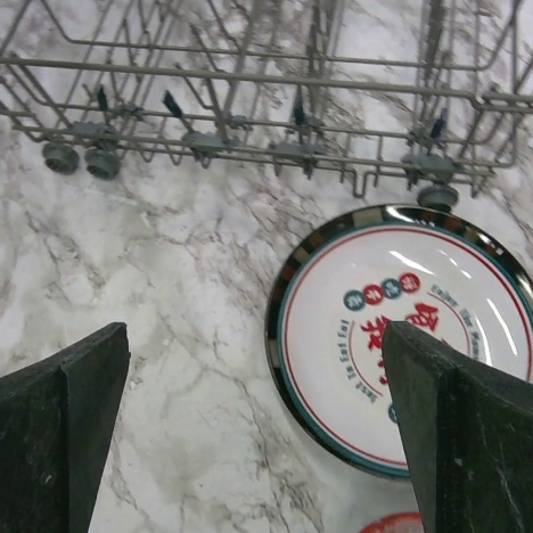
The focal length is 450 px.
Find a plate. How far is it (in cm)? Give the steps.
Pixel: (423, 267)
Edges: (285, 403), (511, 256)
Apparent size = √((511 - 285)² + (403 - 256)²) = 270 px
Actual size ≈ 22.0 cm
Depth = focal length · actual size / apparent size = 450 · 22.0 / 270 = 36.7 cm
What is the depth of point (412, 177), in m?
0.36
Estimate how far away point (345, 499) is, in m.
0.34
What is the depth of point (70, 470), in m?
0.10
